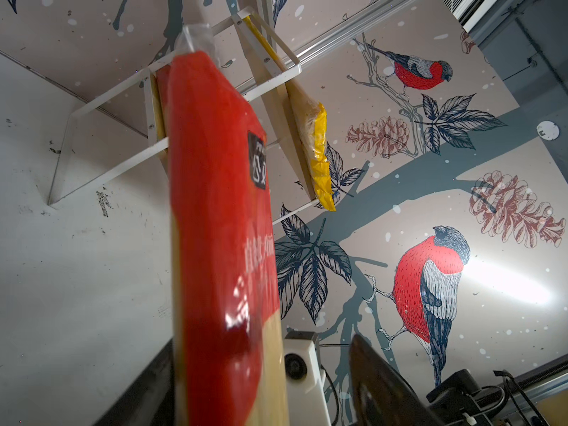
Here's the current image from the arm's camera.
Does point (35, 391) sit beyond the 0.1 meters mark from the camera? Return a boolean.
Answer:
True
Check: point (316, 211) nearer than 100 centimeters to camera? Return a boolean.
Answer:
True
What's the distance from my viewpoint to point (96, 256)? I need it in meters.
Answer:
0.323 meters.
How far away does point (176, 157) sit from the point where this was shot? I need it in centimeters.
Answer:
6.8 centimeters.
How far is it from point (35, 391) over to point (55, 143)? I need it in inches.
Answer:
12.2 inches.
